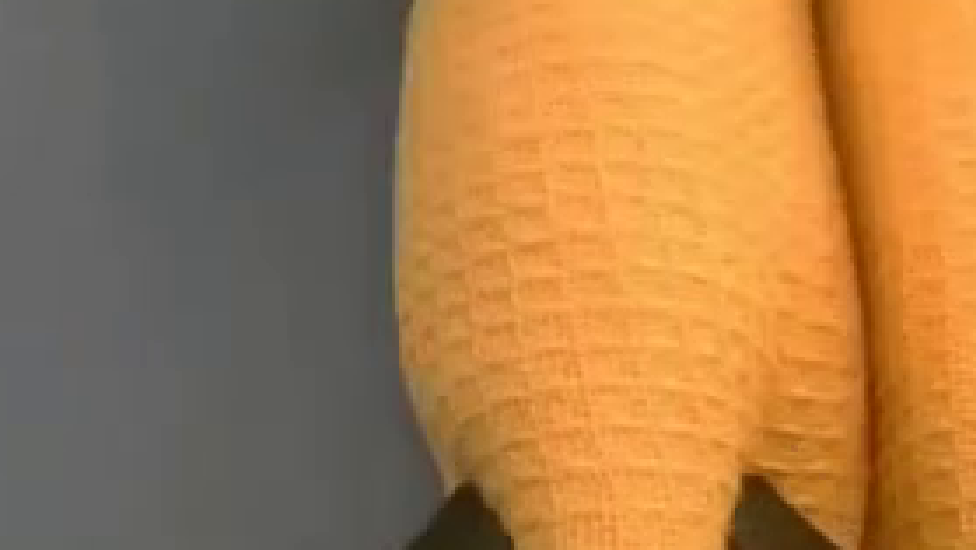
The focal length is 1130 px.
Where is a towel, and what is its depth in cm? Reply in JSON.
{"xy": [624, 236], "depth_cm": 9.8}
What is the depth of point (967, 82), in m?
0.11
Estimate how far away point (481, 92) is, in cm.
10.4
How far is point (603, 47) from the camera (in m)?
0.10
